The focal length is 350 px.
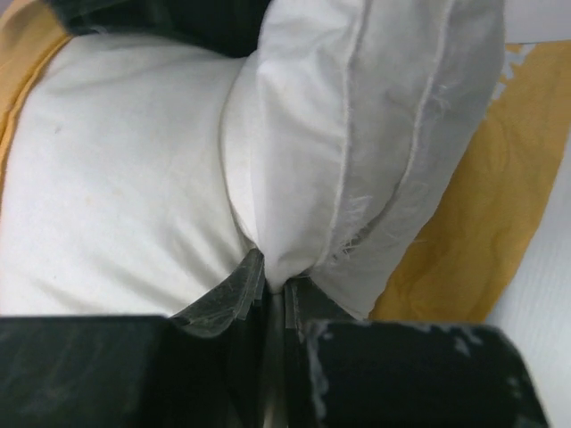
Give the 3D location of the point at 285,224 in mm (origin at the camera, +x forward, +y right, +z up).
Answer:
(117, -1, -2)

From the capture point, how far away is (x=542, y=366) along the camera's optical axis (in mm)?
293

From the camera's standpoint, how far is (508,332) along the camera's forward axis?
305mm

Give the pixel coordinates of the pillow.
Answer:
(117,178)

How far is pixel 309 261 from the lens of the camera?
12.1 centimetres

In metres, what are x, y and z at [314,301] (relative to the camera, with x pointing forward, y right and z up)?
(0.089, 0.006, -0.021)

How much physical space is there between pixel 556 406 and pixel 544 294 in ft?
0.312

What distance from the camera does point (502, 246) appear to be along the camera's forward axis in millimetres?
300

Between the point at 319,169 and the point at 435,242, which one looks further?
the point at 435,242

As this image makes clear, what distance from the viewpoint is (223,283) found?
0.337ft

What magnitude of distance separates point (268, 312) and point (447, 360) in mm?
74

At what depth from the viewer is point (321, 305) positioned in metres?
0.086

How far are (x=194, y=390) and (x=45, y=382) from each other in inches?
0.59

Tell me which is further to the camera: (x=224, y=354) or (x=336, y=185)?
(x=336, y=185)

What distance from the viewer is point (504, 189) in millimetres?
296

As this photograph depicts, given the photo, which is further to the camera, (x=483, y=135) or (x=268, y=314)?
(x=483, y=135)

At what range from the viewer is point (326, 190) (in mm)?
116

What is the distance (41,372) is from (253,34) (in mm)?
188
